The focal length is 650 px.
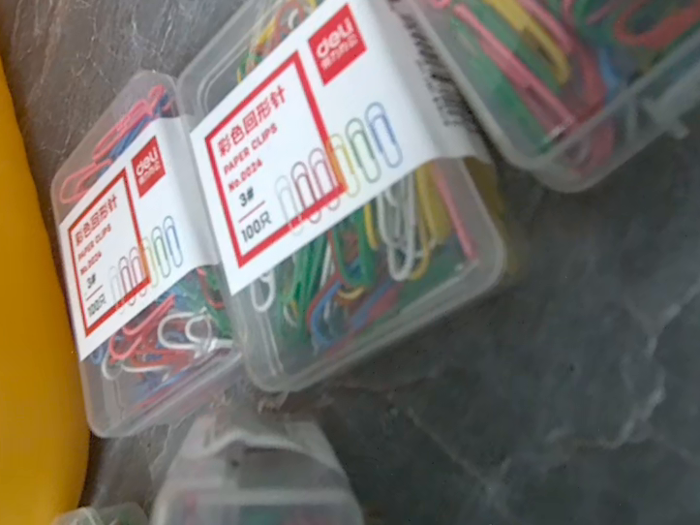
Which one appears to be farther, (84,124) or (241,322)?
(84,124)

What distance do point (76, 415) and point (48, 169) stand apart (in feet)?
0.298

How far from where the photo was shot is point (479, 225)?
10.1cm

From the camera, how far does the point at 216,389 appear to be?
14.7 cm

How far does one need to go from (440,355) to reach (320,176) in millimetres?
39

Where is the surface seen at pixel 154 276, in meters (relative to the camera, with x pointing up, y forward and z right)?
(-0.003, 0.138, -0.043)

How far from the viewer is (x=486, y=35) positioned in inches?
3.80

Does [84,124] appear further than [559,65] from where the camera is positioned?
Yes

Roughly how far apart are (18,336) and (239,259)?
0.086 meters

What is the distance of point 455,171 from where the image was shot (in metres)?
0.101

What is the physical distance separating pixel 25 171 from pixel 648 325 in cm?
19.5

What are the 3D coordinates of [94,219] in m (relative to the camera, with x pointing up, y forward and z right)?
(0.010, 0.153, -0.063)

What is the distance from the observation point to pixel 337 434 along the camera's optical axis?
139 millimetres

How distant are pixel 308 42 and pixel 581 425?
0.244 ft

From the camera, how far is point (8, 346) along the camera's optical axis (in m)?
0.165

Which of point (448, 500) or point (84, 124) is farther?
point (84, 124)

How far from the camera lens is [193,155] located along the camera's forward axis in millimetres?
139

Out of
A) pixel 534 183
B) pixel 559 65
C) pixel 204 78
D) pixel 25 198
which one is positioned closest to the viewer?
pixel 559 65

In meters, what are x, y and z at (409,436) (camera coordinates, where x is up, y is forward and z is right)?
(-0.030, 0.130, 0.010)

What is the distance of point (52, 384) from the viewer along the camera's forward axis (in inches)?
6.80

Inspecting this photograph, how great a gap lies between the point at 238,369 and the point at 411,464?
0.129 ft

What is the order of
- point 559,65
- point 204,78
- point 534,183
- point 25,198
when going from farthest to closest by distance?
1. point 25,198
2. point 204,78
3. point 534,183
4. point 559,65

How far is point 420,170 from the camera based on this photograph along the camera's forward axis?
0.101 metres
